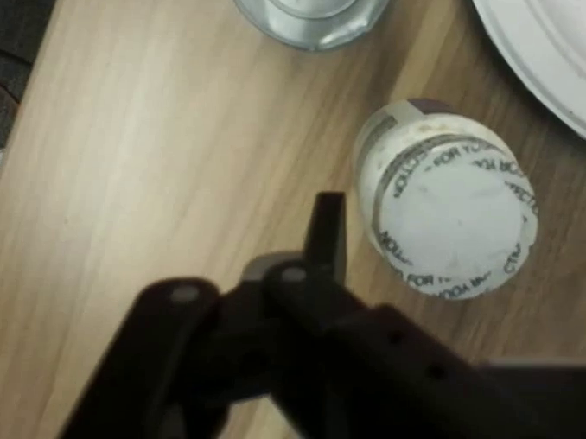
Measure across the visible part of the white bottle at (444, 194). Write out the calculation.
Physical size ≈ 4.0 cm
Opposite edges: (371, 241), (512, 152)
Size in pixels = √((512 − 371)² + (241 − 152)²) = 167 px
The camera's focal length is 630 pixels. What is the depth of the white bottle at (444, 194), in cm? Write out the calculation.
Distance = focal length × physical size ÷ size in pixels = 630 × 4.0 ÷ 167 = 15.1 cm
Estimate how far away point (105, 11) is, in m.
0.219
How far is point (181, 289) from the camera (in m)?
0.109
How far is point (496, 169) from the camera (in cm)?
15.1
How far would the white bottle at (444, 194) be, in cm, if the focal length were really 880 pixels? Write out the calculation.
Distance = focal length × physical size ÷ size in pixels = 880 × 4.0 ÷ 167 = 21.1 cm
